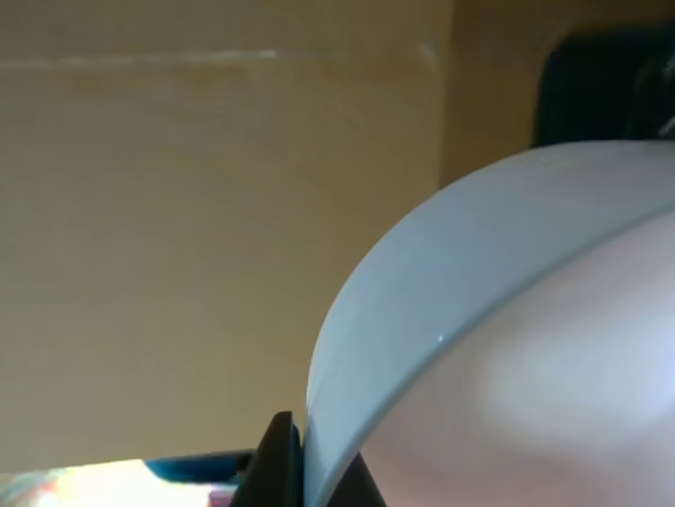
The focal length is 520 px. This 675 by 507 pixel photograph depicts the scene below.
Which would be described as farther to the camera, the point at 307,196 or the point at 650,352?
the point at 307,196

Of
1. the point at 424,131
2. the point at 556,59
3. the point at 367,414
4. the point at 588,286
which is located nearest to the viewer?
the point at 367,414

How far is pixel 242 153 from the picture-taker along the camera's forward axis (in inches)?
17.48

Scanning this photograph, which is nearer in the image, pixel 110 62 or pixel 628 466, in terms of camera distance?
pixel 628 466

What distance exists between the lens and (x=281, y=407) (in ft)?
1.759

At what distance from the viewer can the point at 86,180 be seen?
0.428 meters

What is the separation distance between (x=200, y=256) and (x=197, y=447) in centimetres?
21.3

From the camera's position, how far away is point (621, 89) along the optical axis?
0.234 m

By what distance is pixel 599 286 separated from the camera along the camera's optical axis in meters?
0.123

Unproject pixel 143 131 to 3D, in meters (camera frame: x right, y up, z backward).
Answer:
(-0.162, 0.102, -0.423)

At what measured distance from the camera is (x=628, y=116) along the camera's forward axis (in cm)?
23.8

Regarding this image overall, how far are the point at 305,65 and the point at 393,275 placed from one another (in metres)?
0.374

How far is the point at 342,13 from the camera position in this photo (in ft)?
1.375

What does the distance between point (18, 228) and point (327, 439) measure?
0.454m

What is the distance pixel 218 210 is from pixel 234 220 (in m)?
0.016

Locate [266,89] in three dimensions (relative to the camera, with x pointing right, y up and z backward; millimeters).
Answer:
(-60, 137, -430)

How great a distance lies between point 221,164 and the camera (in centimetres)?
44.4

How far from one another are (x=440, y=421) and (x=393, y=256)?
57 millimetres

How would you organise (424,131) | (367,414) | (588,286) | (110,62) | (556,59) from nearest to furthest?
1. (367,414)
2. (588,286)
3. (556,59)
4. (110,62)
5. (424,131)

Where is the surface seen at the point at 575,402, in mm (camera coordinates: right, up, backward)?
(63, -40, -139)

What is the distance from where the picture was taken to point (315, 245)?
0.485 metres

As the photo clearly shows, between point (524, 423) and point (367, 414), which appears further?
point (524, 423)

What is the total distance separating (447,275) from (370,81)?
39.4cm
